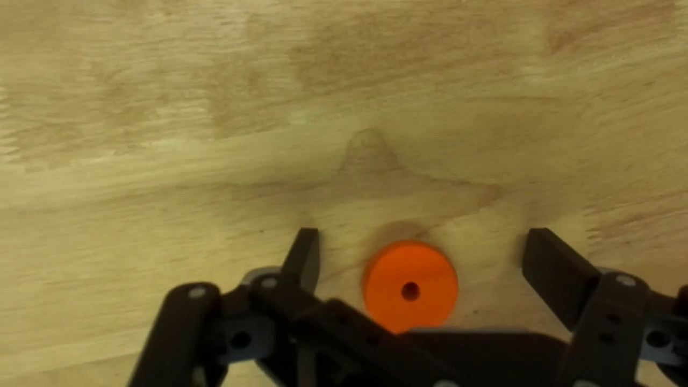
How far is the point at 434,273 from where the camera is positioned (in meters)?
0.153

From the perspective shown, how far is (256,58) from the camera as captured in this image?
153 millimetres

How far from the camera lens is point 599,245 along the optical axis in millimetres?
165

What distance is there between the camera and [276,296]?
0.107 m

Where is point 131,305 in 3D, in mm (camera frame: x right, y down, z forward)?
(-85, 44, 157)

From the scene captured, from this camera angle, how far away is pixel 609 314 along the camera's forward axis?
93 millimetres

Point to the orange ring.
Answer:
(409, 288)

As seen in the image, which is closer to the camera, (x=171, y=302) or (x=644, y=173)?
(x=171, y=302)

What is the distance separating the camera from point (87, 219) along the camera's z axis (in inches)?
6.04

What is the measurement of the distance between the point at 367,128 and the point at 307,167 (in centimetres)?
2.8

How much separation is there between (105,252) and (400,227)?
0.117 metres

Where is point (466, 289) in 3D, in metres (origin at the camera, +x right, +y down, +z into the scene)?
(0.050, 0.039, 0.164)

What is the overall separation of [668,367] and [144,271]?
17.8cm

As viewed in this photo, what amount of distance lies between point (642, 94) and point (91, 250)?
0.230m

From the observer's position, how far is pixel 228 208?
156 millimetres

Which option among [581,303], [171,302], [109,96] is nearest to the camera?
[171,302]

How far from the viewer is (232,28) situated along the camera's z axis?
0.497ft

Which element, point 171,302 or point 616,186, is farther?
point 616,186
